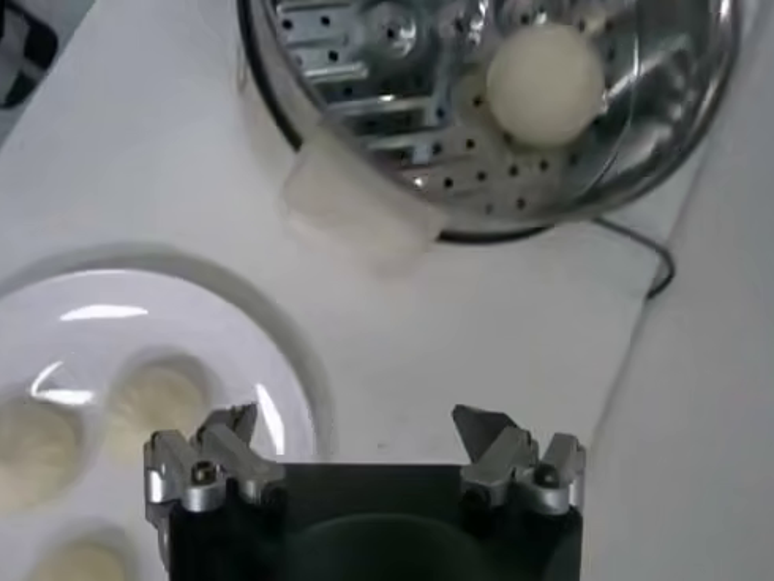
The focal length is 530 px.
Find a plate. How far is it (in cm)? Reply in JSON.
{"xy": [65, 335], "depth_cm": 40.8}
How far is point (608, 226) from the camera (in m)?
0.538
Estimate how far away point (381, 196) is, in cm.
27.4
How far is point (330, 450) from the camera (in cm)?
45.9
